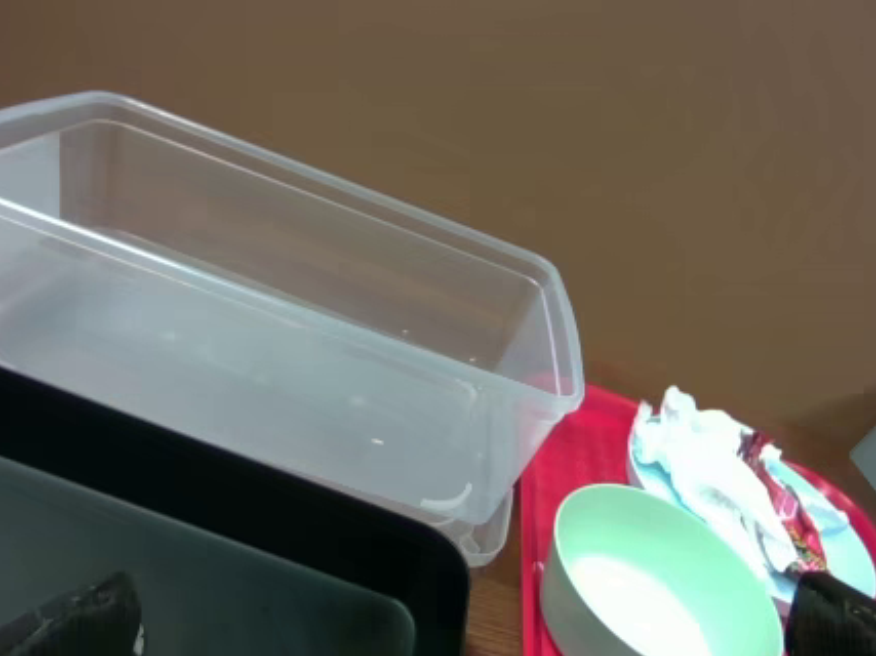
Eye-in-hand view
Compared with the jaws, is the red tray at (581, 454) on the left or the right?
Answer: right
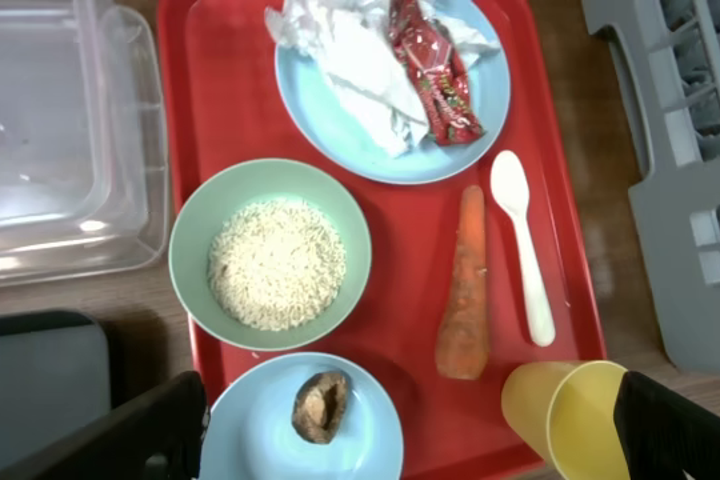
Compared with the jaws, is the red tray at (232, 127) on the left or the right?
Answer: left
